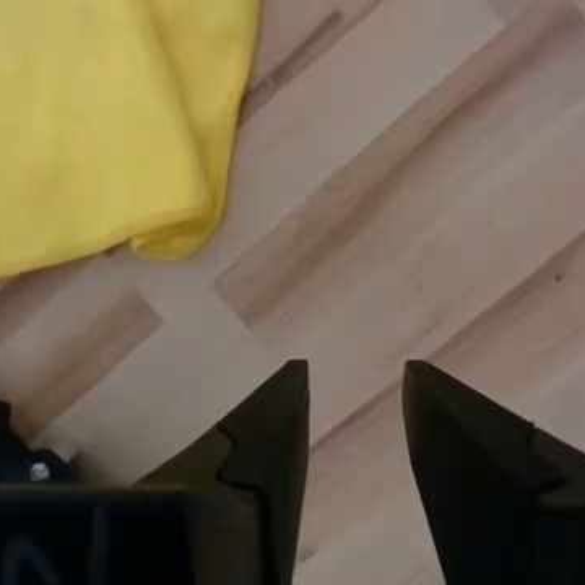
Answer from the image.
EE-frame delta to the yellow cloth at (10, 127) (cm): left by 15 / up by 5 / forward by 15
